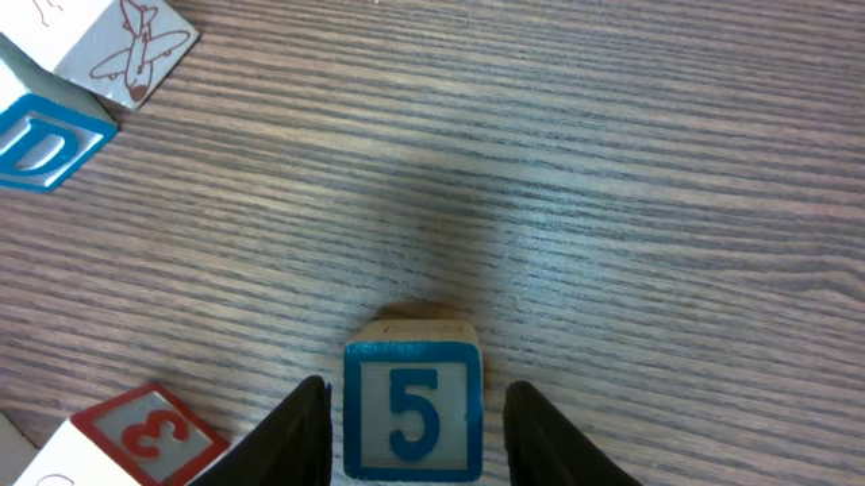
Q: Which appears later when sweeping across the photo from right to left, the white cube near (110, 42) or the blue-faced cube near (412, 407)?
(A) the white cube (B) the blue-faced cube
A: A
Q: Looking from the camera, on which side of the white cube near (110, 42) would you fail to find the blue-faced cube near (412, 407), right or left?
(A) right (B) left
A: B
